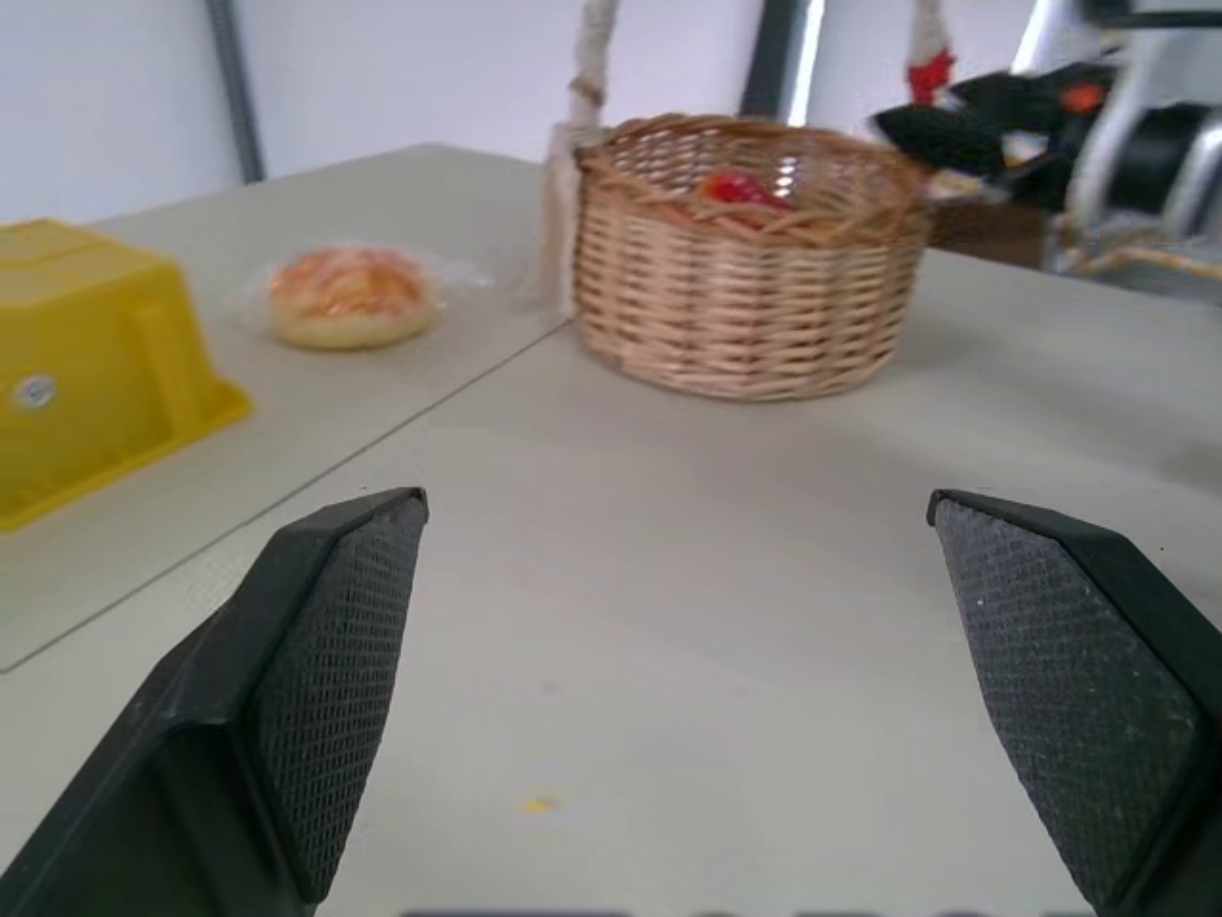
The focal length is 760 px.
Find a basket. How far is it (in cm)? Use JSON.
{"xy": [707, 297], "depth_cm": 38.4}
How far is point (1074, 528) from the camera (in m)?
0.079
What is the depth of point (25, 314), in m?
0.279
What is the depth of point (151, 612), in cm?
27.8
